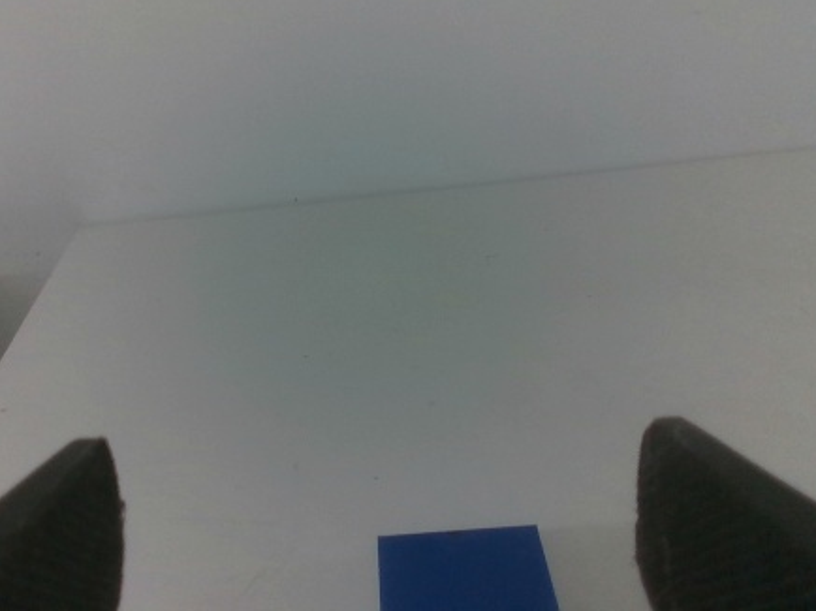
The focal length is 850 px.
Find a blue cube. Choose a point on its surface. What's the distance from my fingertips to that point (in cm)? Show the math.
Where the fingertips would meet: at (386, 494), depth: about 11.9 cm
Blue cube: at (467, 566), depth: about 25.7 cm
Ahead = object depth - fingertip depth = 25.7 - 11.9 = 13.8 cm
Right of the fingertips: about 2.9 cm
Down from the fingertips: about 5.7 cm
Distance = sqrt(ahead^2 + right^2 + down^2) = sqrt(13.8^2 + 2.9^2 + 5.7^2) = 15.2 cm
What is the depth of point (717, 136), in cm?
60.6
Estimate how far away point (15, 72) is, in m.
0.58
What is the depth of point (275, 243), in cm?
58.5
